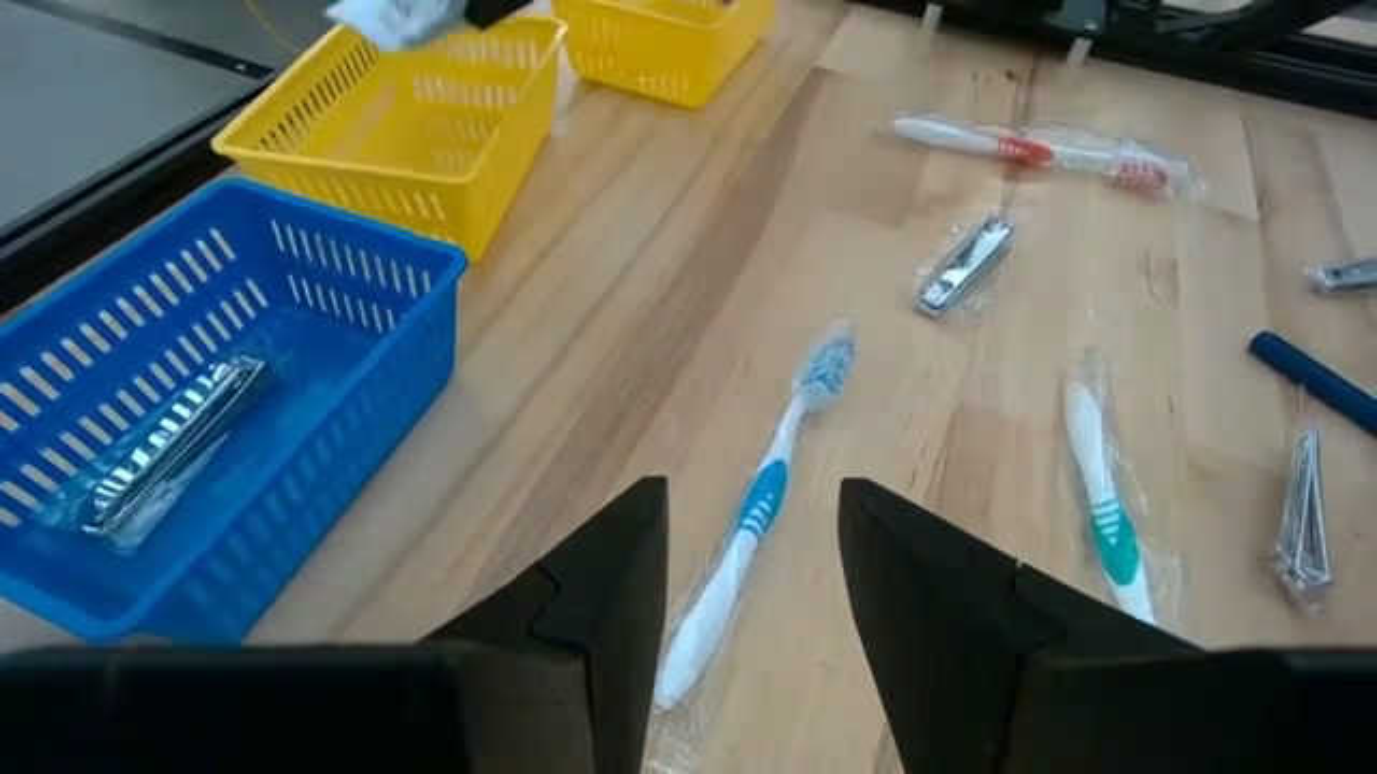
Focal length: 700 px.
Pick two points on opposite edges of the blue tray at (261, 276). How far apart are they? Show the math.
Real size ≈ 11.5 cm
Opposite edges: (63, 288), (341, 511)
Size in pixels = √((341 - 63)² + (511 - 288)²) = 356 px
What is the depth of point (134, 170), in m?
0.329
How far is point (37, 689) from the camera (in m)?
0.035
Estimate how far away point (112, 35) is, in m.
2.101
